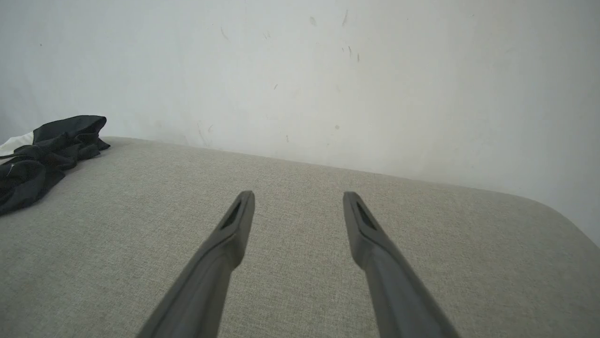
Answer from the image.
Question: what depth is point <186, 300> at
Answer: Maybe 62 millimetres.

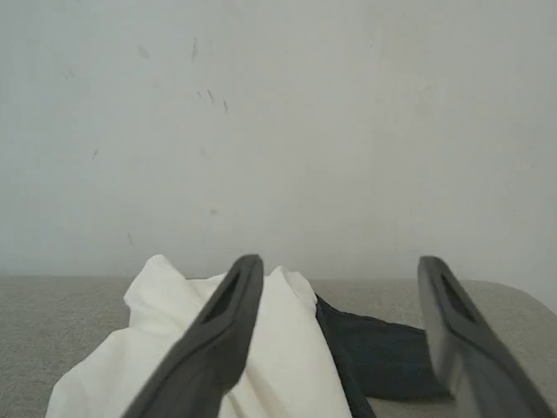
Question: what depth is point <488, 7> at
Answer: Maybe 454 millimetres.

